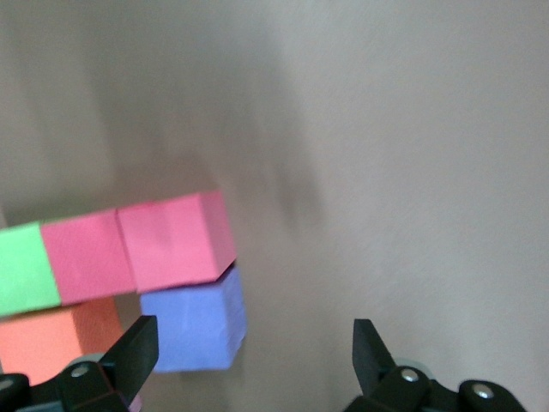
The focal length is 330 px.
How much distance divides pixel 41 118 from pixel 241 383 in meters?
0.29

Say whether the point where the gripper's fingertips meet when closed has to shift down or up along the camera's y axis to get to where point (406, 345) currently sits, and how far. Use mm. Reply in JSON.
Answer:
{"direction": "down", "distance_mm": 52}

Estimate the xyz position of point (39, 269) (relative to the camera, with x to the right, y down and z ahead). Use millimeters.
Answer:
(-169, 42, 235)

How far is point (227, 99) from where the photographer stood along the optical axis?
270 millimetres

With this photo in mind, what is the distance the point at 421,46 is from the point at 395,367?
23.6 cm

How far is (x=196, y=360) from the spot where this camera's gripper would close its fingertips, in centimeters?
9.5

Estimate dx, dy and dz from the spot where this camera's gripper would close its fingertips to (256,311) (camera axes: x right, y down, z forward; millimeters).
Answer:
(-7, 25, 123)

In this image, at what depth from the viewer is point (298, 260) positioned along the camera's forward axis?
279 mm

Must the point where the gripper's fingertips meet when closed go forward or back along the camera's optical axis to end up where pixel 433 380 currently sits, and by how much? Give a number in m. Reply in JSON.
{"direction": "back", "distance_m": 0.058}

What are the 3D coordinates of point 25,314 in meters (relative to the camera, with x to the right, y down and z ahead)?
(-0.192, 0.080, 0.251)

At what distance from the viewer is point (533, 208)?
25.6cm

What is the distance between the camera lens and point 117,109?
0.28 meters

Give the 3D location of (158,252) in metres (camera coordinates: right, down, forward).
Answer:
(-0.082, 0.030, 0.228)

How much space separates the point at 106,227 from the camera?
229mm

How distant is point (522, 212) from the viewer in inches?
10.11

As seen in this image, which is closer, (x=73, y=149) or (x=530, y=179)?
(x=530, y=179)

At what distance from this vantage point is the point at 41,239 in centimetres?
23.3

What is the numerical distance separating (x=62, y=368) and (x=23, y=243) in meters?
0.10

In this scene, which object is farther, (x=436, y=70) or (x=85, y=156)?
(x=85, y=156)

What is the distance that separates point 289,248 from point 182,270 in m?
0.09

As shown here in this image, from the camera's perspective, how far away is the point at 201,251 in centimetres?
22.5

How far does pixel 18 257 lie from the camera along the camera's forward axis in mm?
234

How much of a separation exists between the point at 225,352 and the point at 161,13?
0.878 ft

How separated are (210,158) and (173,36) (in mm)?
103

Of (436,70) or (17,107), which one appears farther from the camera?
(17,107)
